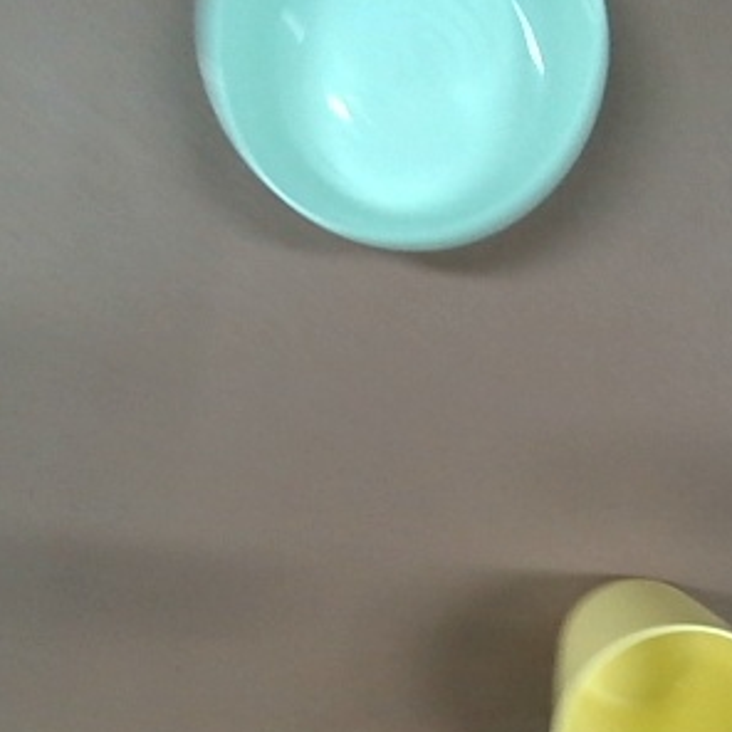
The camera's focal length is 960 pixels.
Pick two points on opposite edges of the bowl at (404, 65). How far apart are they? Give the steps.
True size: about 12.2 cm
Edge pixels: (201, 74), (607, 74)
Size in the image = 607 - 201 = 406 px
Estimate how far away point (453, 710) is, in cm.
37.8
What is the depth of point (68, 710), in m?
0.376
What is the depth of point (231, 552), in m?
0.363
